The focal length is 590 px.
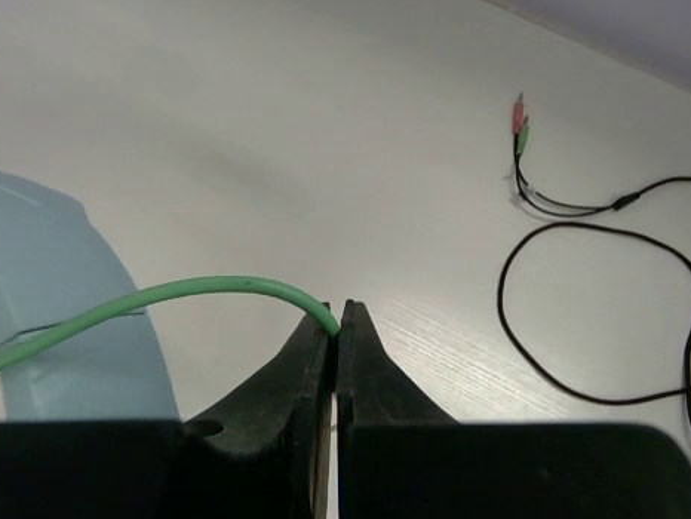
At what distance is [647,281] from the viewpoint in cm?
52.5

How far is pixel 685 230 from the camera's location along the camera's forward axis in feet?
1.782

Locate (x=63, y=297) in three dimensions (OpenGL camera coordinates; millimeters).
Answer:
(-68, -9, -142)

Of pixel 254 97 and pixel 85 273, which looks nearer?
pixel 85 273

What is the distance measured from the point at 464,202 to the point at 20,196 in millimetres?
432

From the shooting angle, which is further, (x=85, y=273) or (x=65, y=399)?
(x=85, y=273)

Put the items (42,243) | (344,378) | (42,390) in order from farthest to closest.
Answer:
(42,243)
(42,390)
(344,378)

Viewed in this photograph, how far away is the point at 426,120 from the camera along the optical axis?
22.21 inches

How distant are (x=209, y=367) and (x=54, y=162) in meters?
0.235

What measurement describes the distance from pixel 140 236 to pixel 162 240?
0.020 metres

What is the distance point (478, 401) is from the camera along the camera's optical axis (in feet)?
1.578

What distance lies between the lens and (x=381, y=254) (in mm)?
516

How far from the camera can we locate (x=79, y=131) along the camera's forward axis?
1.757ft

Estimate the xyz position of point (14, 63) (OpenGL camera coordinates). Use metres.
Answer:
(-0.315, 0.187, -0.554)

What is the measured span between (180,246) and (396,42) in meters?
0.300

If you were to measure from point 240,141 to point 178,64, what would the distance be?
10.6 centimetres

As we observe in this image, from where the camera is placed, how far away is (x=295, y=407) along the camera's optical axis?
3.31 inches

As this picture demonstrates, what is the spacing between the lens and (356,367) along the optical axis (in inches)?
3.93

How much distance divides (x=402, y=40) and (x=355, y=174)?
0.535 ft

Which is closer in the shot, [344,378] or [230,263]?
[344,378]

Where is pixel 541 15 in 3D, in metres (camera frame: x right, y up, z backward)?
(0.212, 0.263, -0.615)

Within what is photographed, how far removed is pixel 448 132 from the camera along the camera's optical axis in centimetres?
56.1

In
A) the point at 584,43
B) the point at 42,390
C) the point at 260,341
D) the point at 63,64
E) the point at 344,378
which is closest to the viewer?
the point at 344,378
